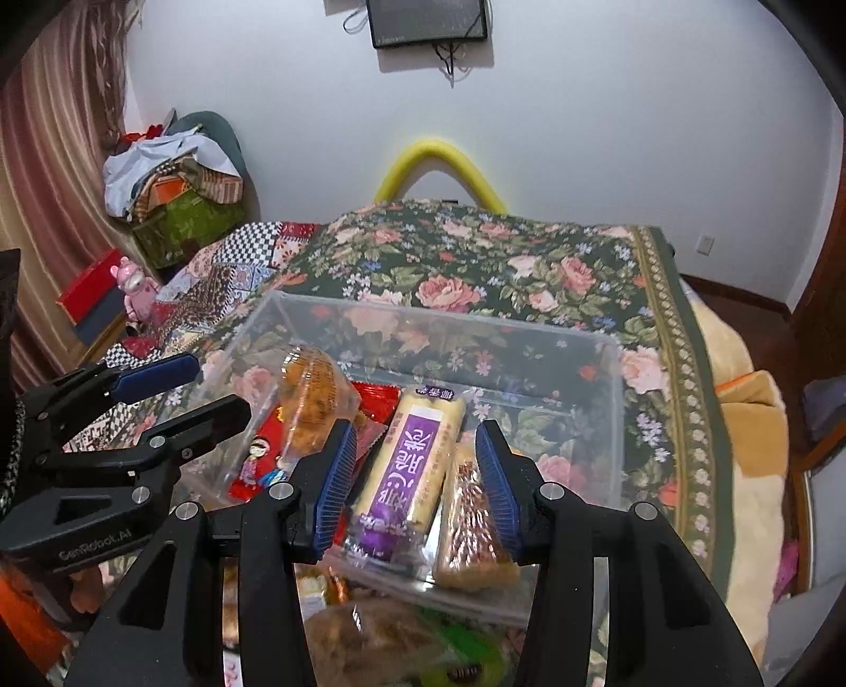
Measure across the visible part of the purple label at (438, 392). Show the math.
True size ≈ 2.6 cm
Edge pixels: (417, 389), (454, 395)
Size in pixels = sqrt((454 - 417)^2 + (395 - 389)^2) = 37 px
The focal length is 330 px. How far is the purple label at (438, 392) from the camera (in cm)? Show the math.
Depth = focal length * true size / size in pixels = 330 * 2.6 / 37 = 23.2 cm
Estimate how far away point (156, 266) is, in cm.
122.2
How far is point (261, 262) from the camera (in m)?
0.777
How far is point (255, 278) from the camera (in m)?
0.775
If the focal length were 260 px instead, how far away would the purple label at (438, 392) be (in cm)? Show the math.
Depth = focal length * true size / size in pixels = 260 * 2.6 / 37 = 18.3 cm
